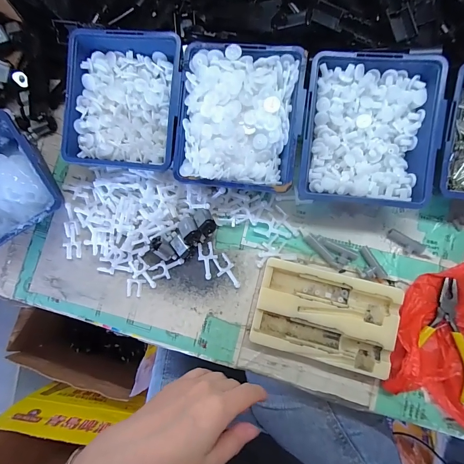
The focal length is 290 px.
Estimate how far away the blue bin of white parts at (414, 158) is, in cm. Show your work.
Edges: (372, 52), (372, 204)
Real span ≈ 15.4 cm
Span in pixels = 204 − 52 = 152 px
Depth = focal length × real span / span in pixels = 290 × 15.4 / 152 = 29.4 cm
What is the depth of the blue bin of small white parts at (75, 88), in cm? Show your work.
Edges: (120, 30), (120, 168)
Real span ≈ 15.2 cm
Span in pixels = 168 − 30 = 138 px
Depth = focal length × real span / span in pixels = 290 × 15.2 / 138 = 31.9 cm
